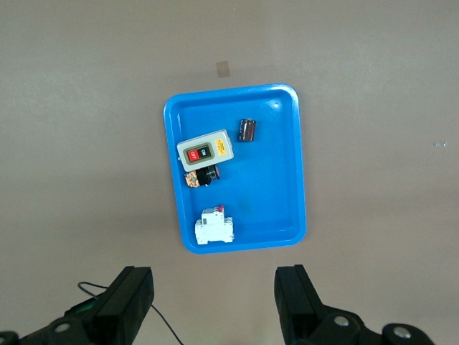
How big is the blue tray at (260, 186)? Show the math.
True size: about 32.7 cm
Edges: (229, 89), (245, 248)
Size in the image = sqrt((245 - 229)^2 + (248 - 89)^2) = 160 px
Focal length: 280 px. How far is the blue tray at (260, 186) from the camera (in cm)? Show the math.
Distance = focal length * true size / size in the image = 280 * 32.7 / 160 = 57.2 cm
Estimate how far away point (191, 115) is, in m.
0.57
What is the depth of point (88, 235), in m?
0.62
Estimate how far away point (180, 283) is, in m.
0.64
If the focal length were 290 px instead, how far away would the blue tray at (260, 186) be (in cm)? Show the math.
Distance = focal length * true size / size in the image = 290 * 32.7 / 160 = 59.3 cm
